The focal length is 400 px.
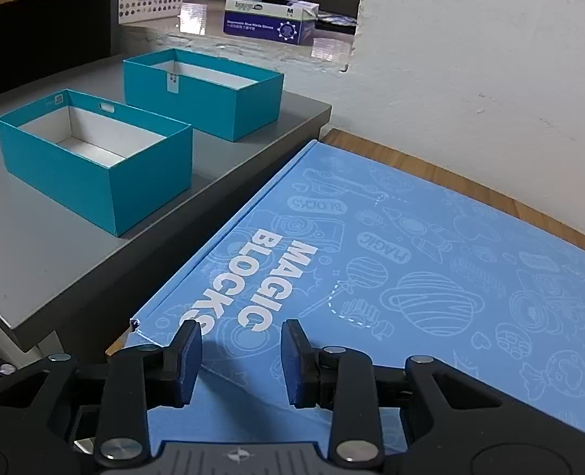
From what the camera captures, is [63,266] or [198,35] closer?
[63,266]

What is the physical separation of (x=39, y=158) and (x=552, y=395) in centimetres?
36.2

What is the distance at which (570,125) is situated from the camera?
1.348 ft

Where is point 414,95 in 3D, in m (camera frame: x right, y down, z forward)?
(0.166, -0.187, 0.494)

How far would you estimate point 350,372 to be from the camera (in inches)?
3.38

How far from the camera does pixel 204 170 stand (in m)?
0.34

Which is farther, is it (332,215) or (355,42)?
(355,42)

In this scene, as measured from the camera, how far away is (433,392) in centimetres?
7.6

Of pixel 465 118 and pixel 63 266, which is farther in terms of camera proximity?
pixel 465 118

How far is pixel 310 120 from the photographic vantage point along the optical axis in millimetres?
463

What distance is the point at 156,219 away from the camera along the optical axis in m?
0.27

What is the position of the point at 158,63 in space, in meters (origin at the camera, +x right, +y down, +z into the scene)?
(-0.162, -0.219, 0.448)

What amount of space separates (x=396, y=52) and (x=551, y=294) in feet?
1.23

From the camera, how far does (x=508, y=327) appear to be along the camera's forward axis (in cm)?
19.7

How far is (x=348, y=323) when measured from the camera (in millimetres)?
187

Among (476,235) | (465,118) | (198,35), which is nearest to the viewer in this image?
(476,235)

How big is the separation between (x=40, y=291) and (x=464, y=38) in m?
0.51

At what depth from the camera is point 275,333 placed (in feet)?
0.58

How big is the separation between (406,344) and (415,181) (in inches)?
6.95

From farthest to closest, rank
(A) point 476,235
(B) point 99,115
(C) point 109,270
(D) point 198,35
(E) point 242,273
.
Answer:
(D) point 198,35
(B) point 99,115
(A) point 476,235
(C) point 109,270
(E) point 242,273

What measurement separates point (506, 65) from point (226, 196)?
0.38 meters

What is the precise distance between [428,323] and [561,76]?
412 millimetres

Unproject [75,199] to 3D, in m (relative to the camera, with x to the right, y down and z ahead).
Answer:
(-0.154, -0.027, 0.255)
